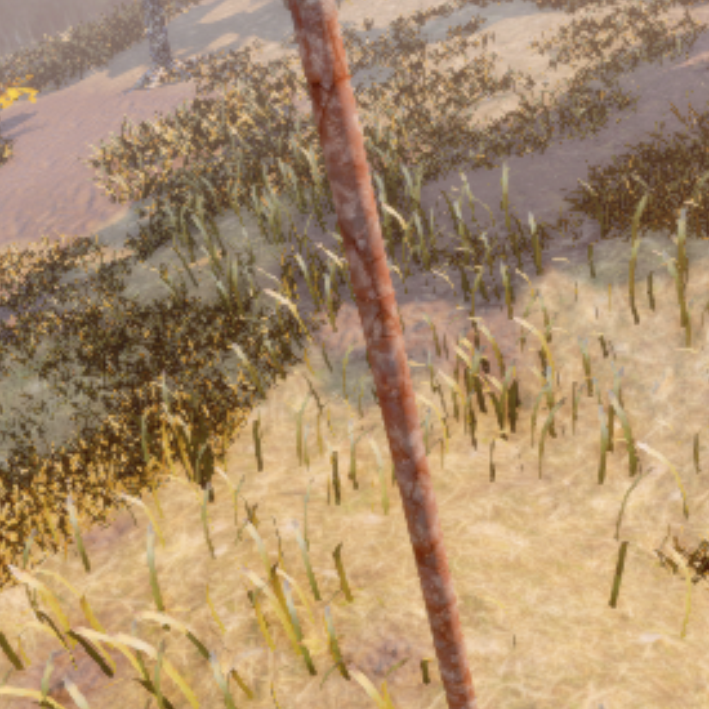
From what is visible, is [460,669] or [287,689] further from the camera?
[287,689]

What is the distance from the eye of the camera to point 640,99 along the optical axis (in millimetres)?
16925

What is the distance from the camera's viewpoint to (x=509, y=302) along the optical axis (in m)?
11.6

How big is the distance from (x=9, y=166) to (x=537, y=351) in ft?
78.8

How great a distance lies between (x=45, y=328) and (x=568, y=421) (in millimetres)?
9684

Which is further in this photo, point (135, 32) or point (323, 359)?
point (135, 32)

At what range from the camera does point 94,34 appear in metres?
44.8

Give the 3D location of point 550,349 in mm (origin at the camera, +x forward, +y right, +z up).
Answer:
(11291, 2657, 8)

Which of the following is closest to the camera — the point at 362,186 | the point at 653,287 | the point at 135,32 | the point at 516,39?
the point at 362,186

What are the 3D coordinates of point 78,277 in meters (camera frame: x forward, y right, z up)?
(17.97, -5.88, 1.54)

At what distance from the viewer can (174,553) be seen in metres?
8.84

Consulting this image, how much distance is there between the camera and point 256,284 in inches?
555

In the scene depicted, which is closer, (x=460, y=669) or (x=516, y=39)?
(x=460, y=669)

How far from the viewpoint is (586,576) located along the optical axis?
7.75 m

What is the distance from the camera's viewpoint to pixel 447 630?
398cm

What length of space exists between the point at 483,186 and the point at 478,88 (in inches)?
246

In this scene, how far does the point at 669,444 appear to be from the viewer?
31.4 ft

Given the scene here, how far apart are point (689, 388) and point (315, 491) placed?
4.72 meters

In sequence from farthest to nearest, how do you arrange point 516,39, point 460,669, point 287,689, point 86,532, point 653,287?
point 516,39 > point 653,287 > point 86,532 > point 287,689 > point 460,669

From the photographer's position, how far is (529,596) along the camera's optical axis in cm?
717

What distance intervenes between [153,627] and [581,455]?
209 inches

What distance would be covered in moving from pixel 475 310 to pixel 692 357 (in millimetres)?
3107

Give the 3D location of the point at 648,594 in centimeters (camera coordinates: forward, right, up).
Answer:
(750, 276, -227)
